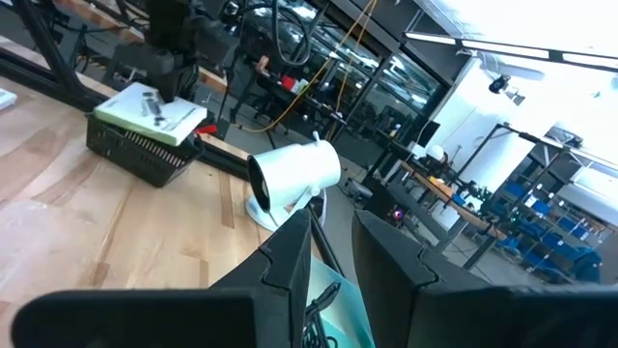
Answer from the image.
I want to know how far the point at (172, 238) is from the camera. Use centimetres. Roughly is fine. The depth is 42 cm.
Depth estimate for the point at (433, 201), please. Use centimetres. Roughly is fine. Looks like 345 cm.
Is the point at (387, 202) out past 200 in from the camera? No
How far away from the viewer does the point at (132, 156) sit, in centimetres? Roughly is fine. About 47 cm from the camera.
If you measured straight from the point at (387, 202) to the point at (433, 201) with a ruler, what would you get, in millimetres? Just about 502 mm.
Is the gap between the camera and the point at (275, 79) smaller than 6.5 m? Yes
